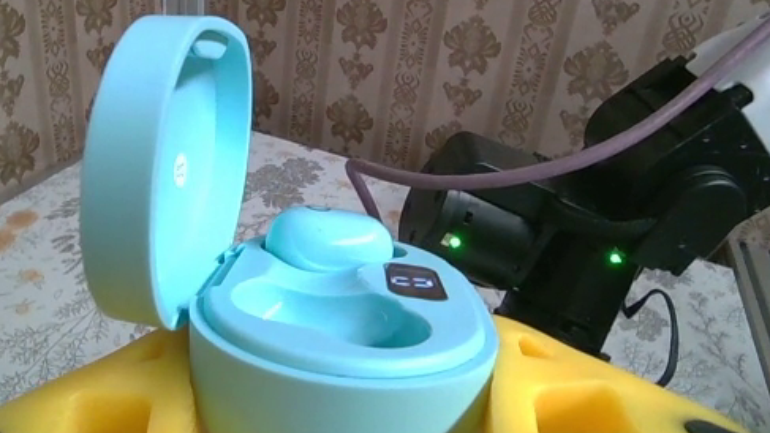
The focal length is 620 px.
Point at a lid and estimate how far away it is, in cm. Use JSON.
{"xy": [193, 171], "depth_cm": 10.7}
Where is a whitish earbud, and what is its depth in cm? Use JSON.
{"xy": [310, 237], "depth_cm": 9.6}
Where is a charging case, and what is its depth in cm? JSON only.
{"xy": [342, 353], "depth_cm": 6.8}
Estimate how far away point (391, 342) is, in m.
0.081
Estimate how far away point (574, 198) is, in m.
0.310
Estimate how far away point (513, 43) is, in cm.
70.8
